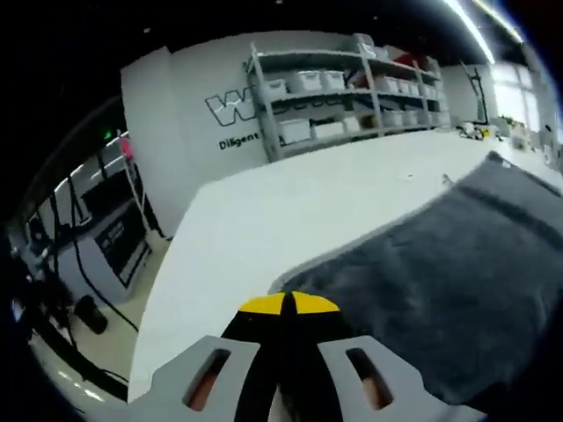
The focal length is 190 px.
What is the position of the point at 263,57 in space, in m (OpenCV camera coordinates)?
(-0.235, -1.671, 1.525)

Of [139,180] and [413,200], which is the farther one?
[139,180]

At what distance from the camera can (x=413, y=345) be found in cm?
7.4

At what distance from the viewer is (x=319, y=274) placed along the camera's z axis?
164 millimetres

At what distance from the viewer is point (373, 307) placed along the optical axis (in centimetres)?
11.5

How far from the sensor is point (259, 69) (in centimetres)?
149.7

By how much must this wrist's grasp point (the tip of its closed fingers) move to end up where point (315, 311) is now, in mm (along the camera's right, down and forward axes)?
(18, 1, -41)

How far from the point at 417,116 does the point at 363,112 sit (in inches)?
49.25

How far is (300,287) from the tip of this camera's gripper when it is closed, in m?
0.037

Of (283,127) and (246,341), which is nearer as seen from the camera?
(246,341)

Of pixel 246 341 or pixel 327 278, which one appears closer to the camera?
pixel 246 341

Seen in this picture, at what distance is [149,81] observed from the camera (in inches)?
55.67

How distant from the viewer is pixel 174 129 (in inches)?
71.35

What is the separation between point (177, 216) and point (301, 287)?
2445 millimetres

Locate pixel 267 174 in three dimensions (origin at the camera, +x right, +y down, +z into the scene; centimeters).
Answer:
(-5.7, -12.0, 61.6)

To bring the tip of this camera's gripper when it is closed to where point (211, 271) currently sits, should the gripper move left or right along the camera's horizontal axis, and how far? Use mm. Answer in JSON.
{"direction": "left", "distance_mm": 86}

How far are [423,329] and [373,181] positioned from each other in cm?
30.9

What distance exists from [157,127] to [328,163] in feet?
7.153

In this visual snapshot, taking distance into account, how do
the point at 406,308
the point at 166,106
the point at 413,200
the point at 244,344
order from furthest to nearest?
the point at 166,106, the point at 413,200, the point at 406,308, the point at 244,344

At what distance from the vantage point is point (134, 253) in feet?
5.529

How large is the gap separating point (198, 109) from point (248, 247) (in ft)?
7.991

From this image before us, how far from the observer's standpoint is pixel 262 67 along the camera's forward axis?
1.830 meters

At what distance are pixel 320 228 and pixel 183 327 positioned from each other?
199 millimetres

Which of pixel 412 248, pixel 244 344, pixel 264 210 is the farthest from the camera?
pixel 264 210

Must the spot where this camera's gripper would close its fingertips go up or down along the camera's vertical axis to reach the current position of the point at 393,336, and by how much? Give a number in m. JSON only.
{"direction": "down", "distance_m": 0.033}

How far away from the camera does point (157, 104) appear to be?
5.232ft

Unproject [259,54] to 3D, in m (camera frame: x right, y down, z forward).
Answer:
(-0.263, -1.647, 1.441)
